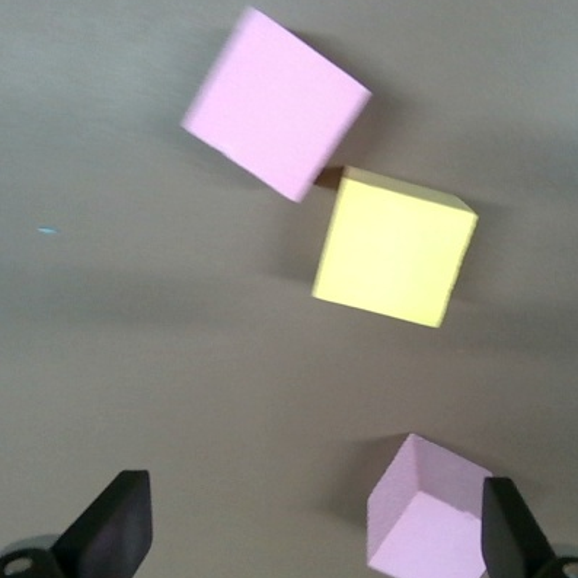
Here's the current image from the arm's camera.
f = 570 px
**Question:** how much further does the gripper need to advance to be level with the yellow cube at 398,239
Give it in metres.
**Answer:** ~0.109 metres.

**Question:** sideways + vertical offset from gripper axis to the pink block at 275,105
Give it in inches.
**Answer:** Left by 0.9 inches; up by 5.3 inches.

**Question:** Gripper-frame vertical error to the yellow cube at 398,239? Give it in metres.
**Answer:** Up by 0.077 metres.

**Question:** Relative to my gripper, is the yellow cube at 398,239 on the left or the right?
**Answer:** Right.

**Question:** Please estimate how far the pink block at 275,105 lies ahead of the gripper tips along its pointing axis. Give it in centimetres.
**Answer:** ~9.2 centimetres.

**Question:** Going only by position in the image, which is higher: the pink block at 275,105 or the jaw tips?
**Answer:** The pink block at 275,105.

